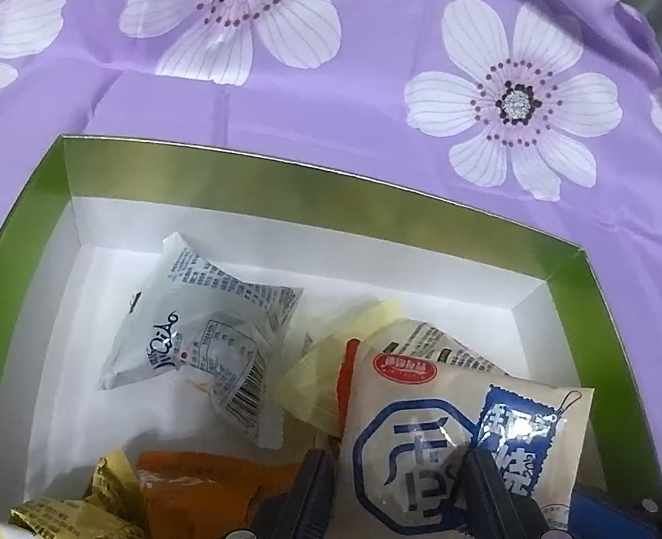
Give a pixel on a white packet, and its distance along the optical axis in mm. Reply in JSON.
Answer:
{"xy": [206, 349], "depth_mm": 144}

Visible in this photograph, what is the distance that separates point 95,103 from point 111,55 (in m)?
0.103

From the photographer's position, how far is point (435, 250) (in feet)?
0.694

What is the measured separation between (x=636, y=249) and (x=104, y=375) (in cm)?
48.4

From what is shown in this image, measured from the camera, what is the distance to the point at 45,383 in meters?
0.147

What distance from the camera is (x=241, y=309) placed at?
0.150 m

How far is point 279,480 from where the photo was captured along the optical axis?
123mm

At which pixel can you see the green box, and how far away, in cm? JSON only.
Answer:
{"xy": [309, 184], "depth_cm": 17.6}

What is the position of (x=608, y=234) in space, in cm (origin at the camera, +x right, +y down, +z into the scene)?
(28.1, -4.8, 36.9)

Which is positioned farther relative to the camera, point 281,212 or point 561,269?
point 561,269

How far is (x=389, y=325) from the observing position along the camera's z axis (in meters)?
0.185

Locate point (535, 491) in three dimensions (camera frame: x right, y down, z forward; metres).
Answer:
(0.060, 0.065, 0.103)

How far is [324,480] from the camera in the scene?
9.9 cm

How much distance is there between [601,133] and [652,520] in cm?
43.1

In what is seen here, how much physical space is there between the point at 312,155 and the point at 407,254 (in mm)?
120

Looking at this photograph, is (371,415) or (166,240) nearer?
(371,415)

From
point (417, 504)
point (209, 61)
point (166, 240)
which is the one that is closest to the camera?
point (417, 504)

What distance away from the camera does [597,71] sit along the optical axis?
36.6 cm

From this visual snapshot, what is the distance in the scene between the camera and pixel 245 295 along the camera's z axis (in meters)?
0.152
